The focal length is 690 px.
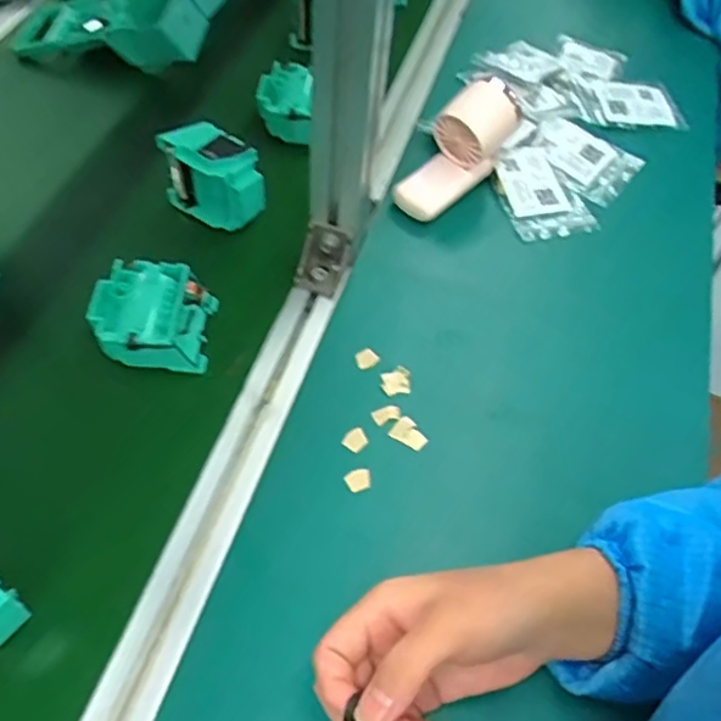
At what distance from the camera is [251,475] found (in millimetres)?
465

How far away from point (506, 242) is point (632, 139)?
0.570 feet

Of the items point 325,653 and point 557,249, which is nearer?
point 325,653

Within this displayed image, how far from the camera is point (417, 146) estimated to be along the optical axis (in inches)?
25.16

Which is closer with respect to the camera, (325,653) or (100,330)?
(325,653)

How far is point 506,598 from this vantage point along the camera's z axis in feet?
1.122

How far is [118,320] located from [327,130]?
0.647ft

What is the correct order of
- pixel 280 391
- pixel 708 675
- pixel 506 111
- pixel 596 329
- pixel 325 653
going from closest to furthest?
1. pixel 708 675
2. pixel 325 653
3. pixel 280 391
4. pixel 506 111
5. pixel 596 329

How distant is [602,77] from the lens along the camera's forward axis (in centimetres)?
67.4

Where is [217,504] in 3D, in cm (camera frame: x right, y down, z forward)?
(-9.4, 9.4, 45.0)

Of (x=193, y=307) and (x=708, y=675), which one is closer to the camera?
(x=708, y=675)

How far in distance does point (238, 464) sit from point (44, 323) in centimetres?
19.1

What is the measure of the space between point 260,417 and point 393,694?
230 millimetres

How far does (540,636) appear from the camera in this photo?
35.3 centimetres

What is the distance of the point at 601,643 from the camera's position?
36.5 cm

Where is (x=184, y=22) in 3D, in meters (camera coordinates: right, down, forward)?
(-0.169, -0.325, 0.662)

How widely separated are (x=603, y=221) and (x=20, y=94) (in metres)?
0.579

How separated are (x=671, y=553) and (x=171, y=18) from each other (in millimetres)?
626

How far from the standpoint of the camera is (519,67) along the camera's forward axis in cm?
65.9

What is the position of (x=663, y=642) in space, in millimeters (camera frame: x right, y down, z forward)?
(158, 148, 360)

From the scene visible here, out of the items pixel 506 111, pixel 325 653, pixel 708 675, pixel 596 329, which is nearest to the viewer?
pixel 708 675

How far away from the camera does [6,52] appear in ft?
2.282

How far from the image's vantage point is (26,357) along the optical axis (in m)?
0.507
